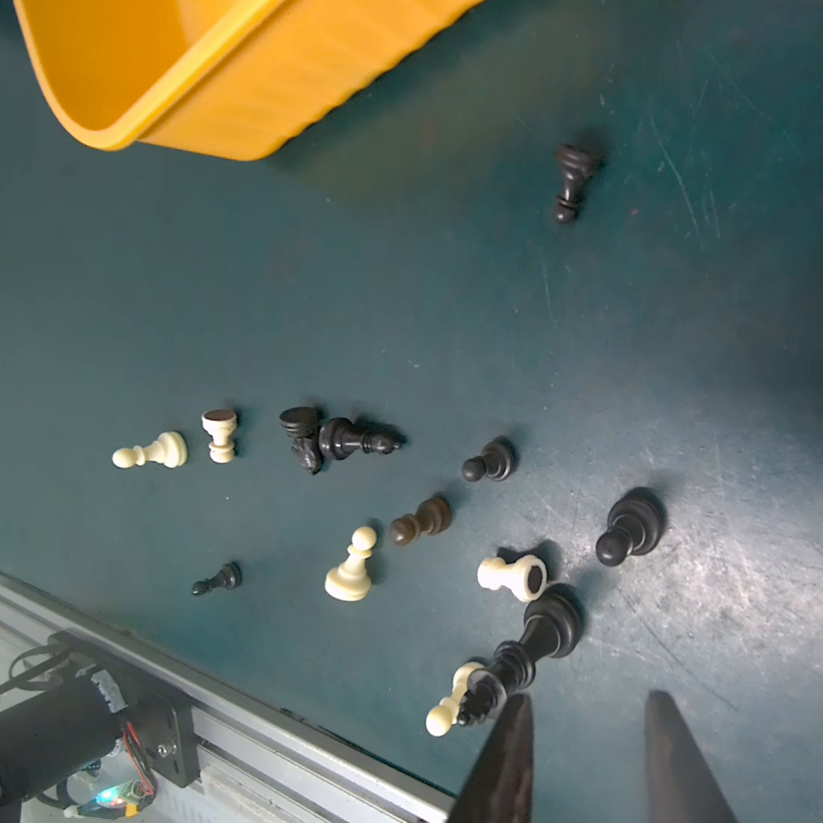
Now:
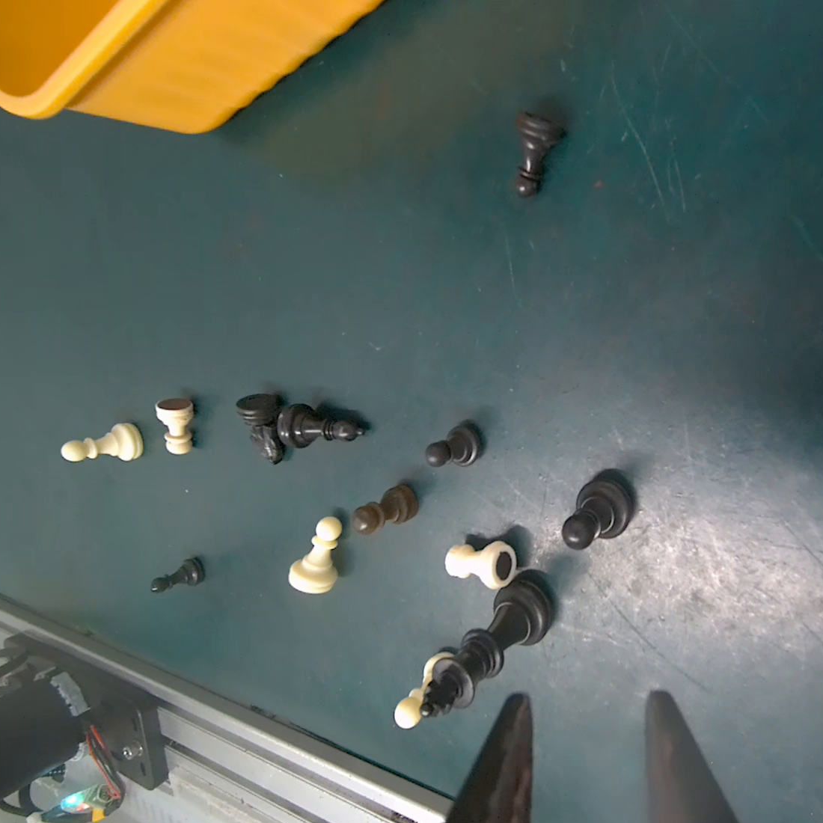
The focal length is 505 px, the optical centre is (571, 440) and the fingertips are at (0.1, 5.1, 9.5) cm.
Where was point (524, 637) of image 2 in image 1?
[553, 650]
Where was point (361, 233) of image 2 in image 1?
[403, 255]
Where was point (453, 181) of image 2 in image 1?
[492, 208]
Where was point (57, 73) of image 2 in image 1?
[133, 109]
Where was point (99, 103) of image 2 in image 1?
[167, 135]
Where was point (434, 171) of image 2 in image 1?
[475, 198]
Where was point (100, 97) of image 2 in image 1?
[168, 130]
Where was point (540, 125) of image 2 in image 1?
[580, 157]
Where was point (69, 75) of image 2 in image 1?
[143, 111]
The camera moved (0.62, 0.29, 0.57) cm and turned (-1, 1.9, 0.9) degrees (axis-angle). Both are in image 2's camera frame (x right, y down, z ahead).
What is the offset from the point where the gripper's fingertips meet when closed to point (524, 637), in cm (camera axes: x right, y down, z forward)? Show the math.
Same point in image 1: (553, 650)
Lens distortion: small
Corrected for the turn = (553, 650) rotated by (1, -1.9, -0.9) degrees = (540, 640)
Parallax in x = 540 - 524 = 16 px
Pixels from centre = 540 - 571 = -31 px
Depth = (focal length * move right - pixels from centre * move ahead) / parallax = (505 * 0.62 - (-31) * 0.57) / 16 = (313.1 - (-17.67)) / 16 = 330.77 / 16 = 20.7 cm
Right of the camera: about -2.0 cm
Down from the camera: about 7.6 cm
Offset = (right, down, depth) - fingertips = (-2.0, 7.6, 20.7) - (0.1, 5.1, 9.5) = (-2.1, 2.5, 11.2) cm
Between the fingers? no
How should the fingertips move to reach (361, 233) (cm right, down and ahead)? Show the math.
Same point in image 1: (403, 255)
Lens distortion: small
Corrected for the turn = (403, 255) rotated by (1, -1.9, -0.9) degrees = (380, 246)
Parallax in x = 380 - 361 = 19 px
Pixels from centre = 380 - 571 = -191 px
Depth = (focal length * move right - pixels from centre * move ahead) / parallax = (505 * 0.62 - (-191) * 0.57) / 19 = (313.1 - (-108.87)) / 19 = 421.97 / 19 = 22.2 cm
Right of the camera: about -9.3 cm
Down from the camera: about -8.5 cm
Offset = (right, down, depth) - fingertips = (-9.3, -8.5, 22.2) - (0.1, 5.1, 9.5) = (-9.4, -13.6, 12.7) cm
Between the fingers? no
